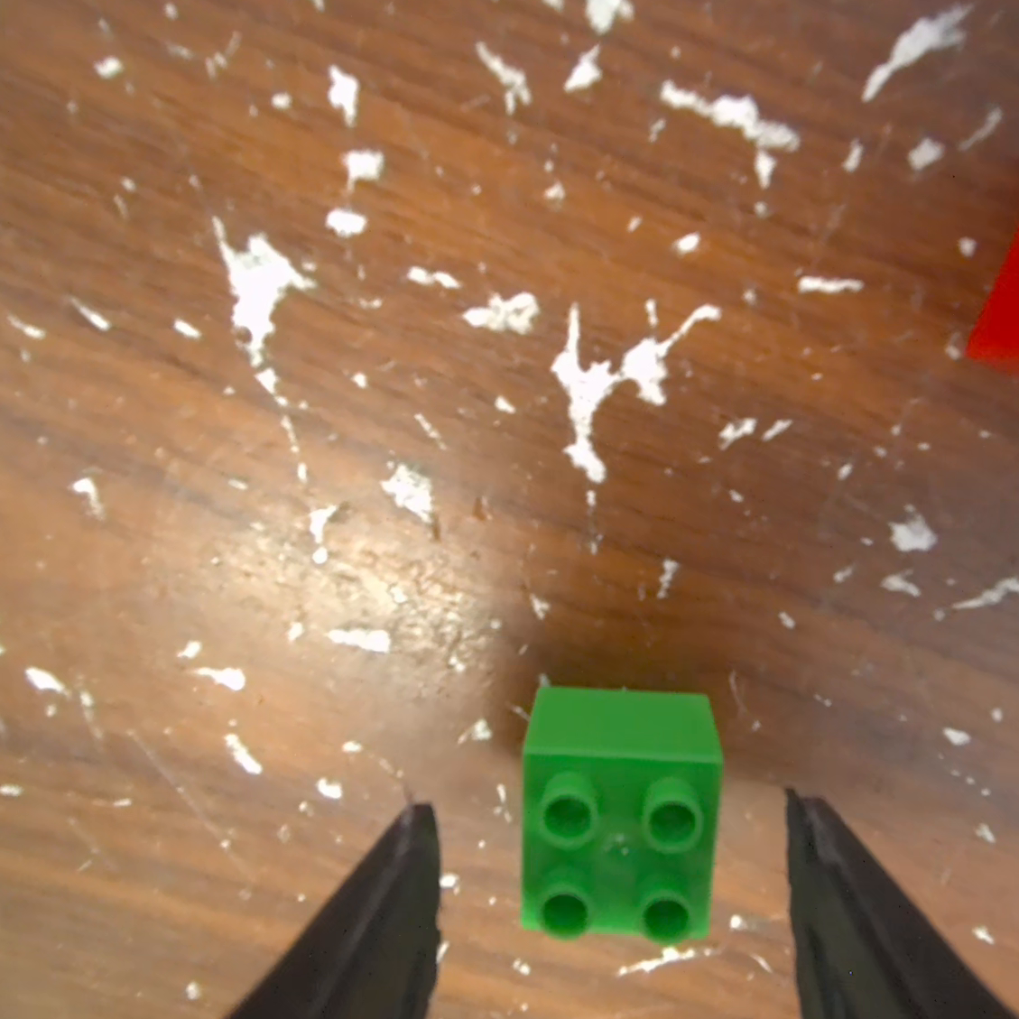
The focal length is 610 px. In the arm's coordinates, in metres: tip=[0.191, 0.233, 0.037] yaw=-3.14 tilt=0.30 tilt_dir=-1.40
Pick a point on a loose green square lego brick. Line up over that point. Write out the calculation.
Loose green square lego brick: pixel (620, 814)
Where the gripper would land: (601, 842)
Offset right in the image ≈ 0.003 m
Offset up in the image ≈ 0.004 m
Image right, in the arm's axes = (cos(yaw), sin(yaw)) = (cos(-3.14), sin(-3.14)) = (-1.000, -0.002)
Image up, in the arm's axes = (-sin(yaw), cos(yaw)) = (0.002, -1.000)
Move = offset right · image right + offset up · image up = 0.003 · (-1.000, -0.002) + 0.004 · (0.002, -1.000) = (-0.003, -0.004) m
Goal = tip + move = (0.191, 0.233) + (-0.003, -0.004) = (0.188, 0.229) m
Distance to move = √((-0.003)² + (-0.004)²) = 0.005 m
Lined up before moving (within 0.02 m)? 0.005 < 0.02, so yes
